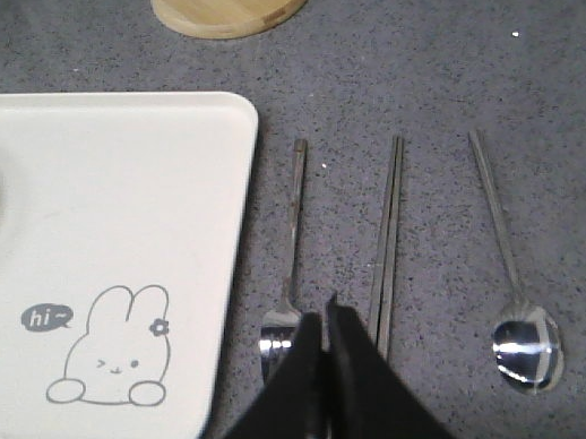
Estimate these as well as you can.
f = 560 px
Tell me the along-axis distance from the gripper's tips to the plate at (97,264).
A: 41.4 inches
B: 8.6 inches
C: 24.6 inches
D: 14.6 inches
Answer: B
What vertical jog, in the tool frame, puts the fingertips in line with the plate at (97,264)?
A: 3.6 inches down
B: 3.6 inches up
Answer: A
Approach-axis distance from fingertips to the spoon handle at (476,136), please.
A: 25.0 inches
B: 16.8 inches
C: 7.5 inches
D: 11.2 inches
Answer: D
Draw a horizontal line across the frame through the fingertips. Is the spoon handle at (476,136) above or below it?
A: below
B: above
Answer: B
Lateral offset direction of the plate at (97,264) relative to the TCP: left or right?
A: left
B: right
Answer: A
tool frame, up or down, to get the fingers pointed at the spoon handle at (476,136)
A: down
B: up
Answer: A
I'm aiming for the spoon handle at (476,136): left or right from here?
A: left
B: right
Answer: B
